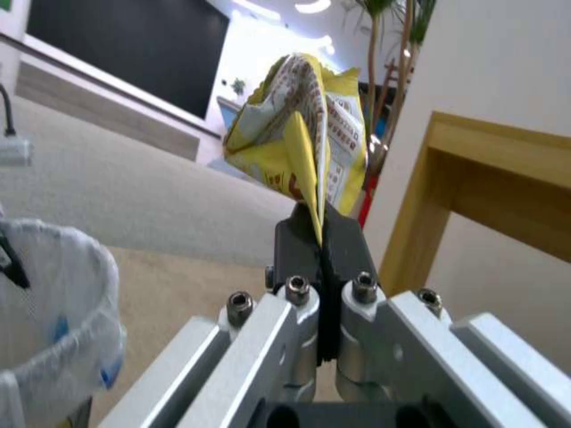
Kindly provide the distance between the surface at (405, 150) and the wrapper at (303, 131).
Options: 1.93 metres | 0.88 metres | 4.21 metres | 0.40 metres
1.93 metres
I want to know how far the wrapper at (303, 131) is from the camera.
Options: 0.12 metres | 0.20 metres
0.12 metres
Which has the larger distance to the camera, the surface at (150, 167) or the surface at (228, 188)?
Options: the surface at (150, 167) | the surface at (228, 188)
the surface at (228, 188)
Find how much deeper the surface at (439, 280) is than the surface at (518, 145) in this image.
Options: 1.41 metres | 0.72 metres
0.72 metres
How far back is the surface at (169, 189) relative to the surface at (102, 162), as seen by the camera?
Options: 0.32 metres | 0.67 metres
0.32 metres
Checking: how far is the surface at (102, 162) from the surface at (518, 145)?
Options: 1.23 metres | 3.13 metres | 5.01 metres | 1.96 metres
1.96 metres
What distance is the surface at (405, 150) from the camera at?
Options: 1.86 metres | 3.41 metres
1.86 metres
